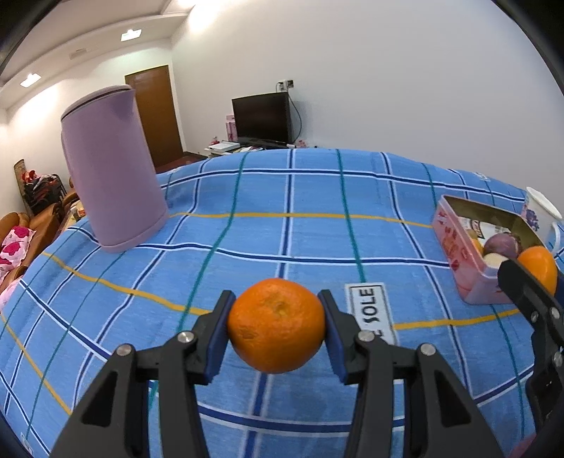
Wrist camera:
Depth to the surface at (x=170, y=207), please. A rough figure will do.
Roughly 35 cm.
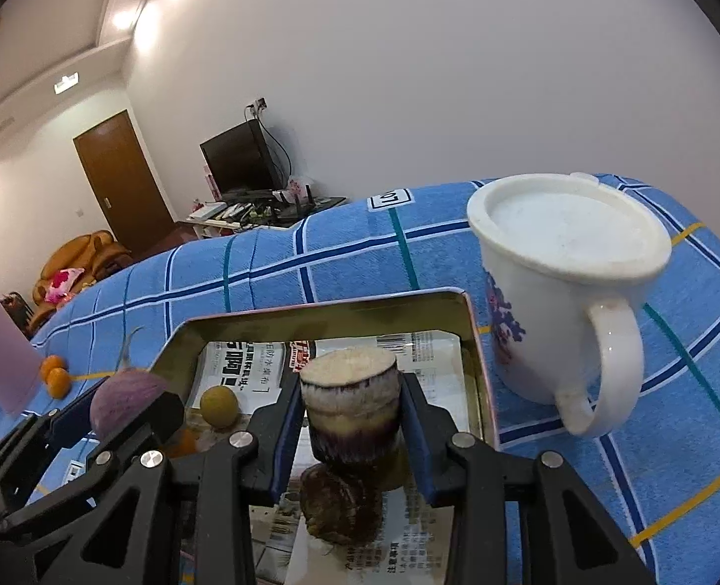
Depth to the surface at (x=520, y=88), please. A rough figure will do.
Roughly 70 cm.
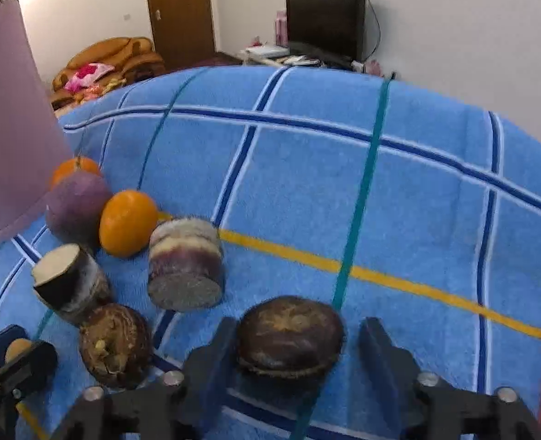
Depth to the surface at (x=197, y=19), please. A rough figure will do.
Roughly 324 cm.
